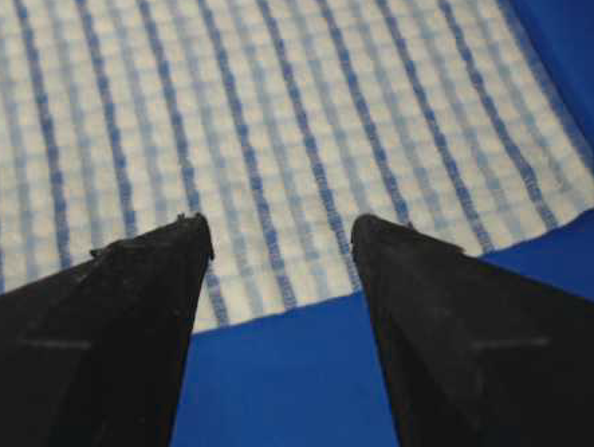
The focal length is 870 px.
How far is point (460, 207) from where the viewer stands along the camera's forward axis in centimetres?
36.2

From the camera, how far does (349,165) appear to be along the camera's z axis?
1.211 ft

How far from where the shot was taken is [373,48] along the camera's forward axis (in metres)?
0.395

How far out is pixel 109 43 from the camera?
0.395 m

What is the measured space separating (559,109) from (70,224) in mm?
214

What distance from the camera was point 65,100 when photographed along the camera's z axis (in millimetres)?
383

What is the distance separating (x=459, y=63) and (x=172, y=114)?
5.14 inches

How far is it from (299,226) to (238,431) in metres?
0.086

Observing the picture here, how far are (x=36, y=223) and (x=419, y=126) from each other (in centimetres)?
16.7

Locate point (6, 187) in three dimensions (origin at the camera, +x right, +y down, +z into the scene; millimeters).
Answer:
(-123, -15, 366)

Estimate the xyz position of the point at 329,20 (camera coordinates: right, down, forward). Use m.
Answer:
(0.015, -0.094, 0.401)

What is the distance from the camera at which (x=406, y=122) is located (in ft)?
1.242

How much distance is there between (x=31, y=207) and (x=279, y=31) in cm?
13.6

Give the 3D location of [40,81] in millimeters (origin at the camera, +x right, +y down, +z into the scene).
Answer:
(-115, -64, 387)

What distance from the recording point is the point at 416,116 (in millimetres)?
380

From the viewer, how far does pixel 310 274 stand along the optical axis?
34.6cm

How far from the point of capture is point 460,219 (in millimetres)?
360

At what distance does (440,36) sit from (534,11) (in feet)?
0.153
